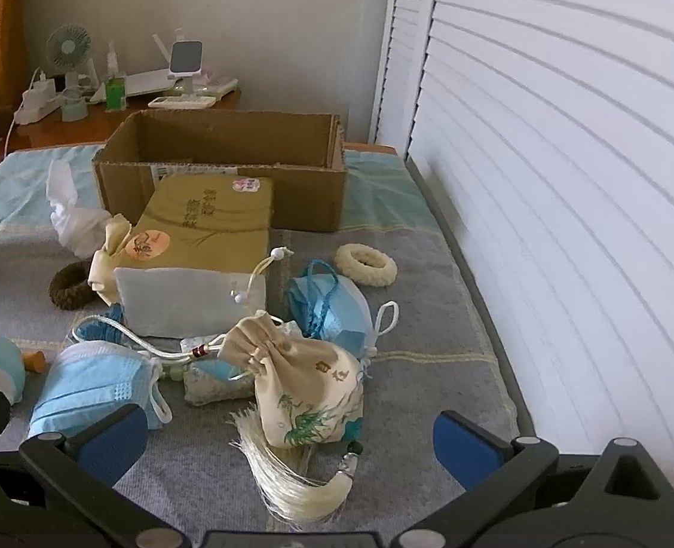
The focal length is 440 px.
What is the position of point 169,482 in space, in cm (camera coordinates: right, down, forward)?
(-8.5, 10.7, 20.1)

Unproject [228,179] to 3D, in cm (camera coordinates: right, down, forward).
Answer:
(-8.5, -7.6, 34.2)

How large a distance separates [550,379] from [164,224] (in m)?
0.272

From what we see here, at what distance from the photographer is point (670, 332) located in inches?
6.33

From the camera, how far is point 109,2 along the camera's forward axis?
2.692 feet

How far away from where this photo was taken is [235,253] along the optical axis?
265 mm

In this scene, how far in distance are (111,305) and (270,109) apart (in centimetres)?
87.4

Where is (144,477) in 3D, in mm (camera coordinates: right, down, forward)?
(-99, 106, 200)

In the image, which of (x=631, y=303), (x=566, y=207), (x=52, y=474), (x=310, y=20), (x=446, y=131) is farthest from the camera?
(x=310, y=20)

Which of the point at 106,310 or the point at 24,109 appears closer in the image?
the point at 106,310

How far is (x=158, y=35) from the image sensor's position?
89.5 cm

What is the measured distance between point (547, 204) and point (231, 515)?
269 mm

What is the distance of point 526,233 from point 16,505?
323 mm

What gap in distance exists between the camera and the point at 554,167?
26.7 centimetres

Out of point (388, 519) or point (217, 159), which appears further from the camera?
point (217, 159)

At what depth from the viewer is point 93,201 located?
0.413 meters

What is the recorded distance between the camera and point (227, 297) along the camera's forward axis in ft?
0.862

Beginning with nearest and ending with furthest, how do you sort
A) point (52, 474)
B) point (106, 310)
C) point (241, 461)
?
point (52, 474) < point (241, 461) < point (106, 310)

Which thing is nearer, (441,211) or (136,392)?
(136,392)

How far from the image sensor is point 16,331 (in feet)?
0.871

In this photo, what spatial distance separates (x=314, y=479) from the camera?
21.5 centimetres

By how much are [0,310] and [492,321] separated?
0.398 m

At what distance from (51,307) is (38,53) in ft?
3.211
